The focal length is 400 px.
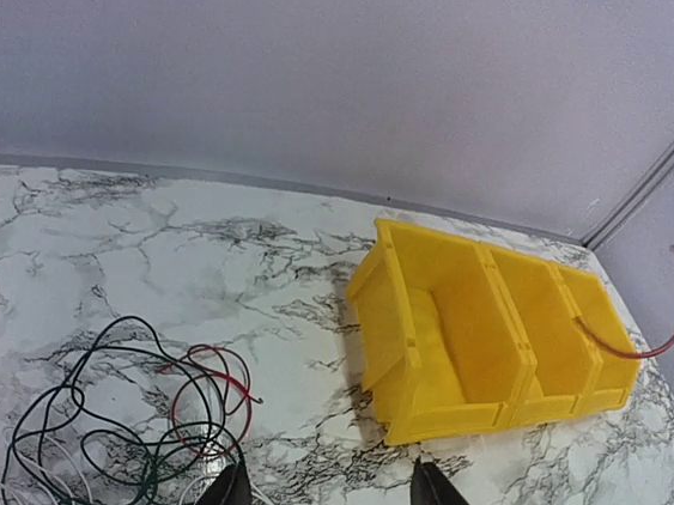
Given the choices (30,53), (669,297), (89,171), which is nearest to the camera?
(30,53)

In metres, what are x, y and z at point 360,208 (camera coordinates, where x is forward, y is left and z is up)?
(0.484, -0.029, 0.052)

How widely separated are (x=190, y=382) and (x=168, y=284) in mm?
88

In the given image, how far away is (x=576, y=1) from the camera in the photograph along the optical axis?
0.358m

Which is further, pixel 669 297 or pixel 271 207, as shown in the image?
pixel 669 297

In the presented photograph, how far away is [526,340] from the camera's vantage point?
0.316 meters

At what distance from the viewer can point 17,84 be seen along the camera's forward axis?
0.949ft

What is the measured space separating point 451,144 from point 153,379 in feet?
1.434

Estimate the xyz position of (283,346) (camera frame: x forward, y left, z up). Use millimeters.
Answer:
(317, 43, -75)

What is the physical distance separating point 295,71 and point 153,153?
177 mm

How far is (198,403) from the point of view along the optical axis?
0.256m

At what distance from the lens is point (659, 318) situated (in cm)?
62.6

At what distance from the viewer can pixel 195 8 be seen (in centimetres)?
30.2

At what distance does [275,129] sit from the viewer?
0.427m

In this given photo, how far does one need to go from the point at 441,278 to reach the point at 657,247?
60.0cm

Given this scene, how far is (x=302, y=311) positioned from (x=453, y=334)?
0.500 ft

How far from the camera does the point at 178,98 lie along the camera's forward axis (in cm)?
36.5

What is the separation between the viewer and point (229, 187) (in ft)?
1.372

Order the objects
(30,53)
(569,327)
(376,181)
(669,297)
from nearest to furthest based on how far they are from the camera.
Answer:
(30,53) < (569,327) < (376,181) < (669,297)

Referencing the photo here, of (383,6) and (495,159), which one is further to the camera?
(495,159)

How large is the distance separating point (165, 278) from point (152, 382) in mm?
93

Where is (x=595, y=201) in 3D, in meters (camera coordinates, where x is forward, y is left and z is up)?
(0.680, -0.507, 0.105)

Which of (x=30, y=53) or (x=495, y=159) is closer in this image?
(x=30, y=53)
